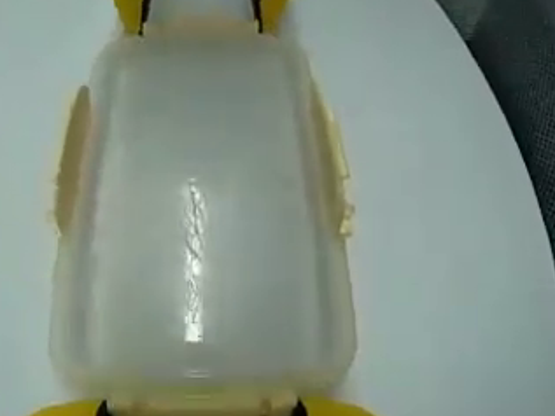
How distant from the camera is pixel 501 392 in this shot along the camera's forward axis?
13.6cm

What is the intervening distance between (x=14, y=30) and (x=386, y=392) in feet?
0.965

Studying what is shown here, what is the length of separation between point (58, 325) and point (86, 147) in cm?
7.6

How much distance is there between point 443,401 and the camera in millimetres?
131

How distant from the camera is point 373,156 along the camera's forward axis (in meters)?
0.174

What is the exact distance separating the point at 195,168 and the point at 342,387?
0.103m

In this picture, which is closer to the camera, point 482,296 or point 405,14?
point 482,296

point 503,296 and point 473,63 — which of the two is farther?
point 473,63

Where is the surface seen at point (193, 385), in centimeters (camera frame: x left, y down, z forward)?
(2.6, 5.9, 11.1)

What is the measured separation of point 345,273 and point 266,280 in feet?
0.109

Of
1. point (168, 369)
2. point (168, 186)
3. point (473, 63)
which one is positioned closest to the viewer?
point (168, 369)

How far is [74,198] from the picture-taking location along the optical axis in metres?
0.131

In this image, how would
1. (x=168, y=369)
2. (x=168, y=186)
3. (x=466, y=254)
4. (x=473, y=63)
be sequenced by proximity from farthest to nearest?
(x=473, y=63)
(x=466, y=254)
(x=168, y=186)
(x=168, y=369)

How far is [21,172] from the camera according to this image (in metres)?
0.141

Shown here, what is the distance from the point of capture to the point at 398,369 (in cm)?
13.4

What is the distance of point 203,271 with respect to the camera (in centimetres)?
12.9

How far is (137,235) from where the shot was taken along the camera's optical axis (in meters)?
0.130

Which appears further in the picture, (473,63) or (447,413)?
(473,63)

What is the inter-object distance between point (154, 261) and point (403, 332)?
0.103m

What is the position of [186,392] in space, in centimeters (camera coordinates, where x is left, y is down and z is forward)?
(2.8, 5.9, 10.6)

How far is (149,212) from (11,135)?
9.3 cm

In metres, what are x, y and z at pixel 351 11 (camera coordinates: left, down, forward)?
(-0.055, -0.134, 0.226)

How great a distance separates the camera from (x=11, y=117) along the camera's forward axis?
15.2 centimetres
